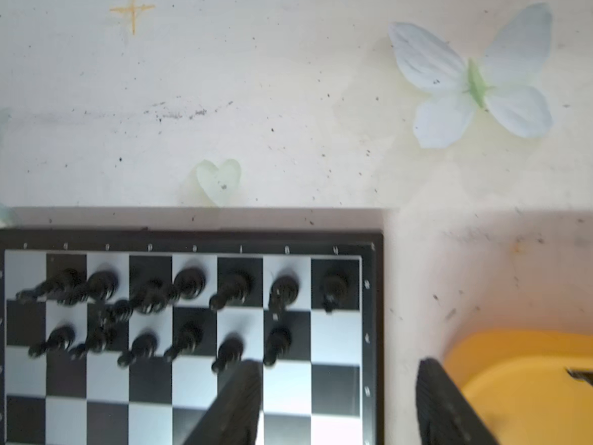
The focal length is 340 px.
gripper too close to the yellow tray @ 578,401. which way should it move sideways, left or right?
Answer: left
The gripper won't move. Which way, right or left in this image, does the black pawn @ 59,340 have to travel to get in line with it?
Answer: right
Seen from the wrist camera, is moving the yellow tray @ 578,401 toward the board @ 90,413 a move to the right or to the left?
Answer: left
In the image, to move the board @ 90,413 to the black pawn, is the direction down or up?
Answer: up
Hey, if I nudge the gripper 50 millimetres forward, are the fingertips going to end up past the yellow tray @ 578,401? (yes/no)
Answer: No.
Assess: does a 200 millimetres forward motion of the gripper take the fingertips past the board @ 90,413? (yes/no)
Answer: Yes.
Does the gripper undershoot the black pawn with its fingertips when it advances 70 millimetres in its pointing direction? (yes/no)
Answer: Yes.
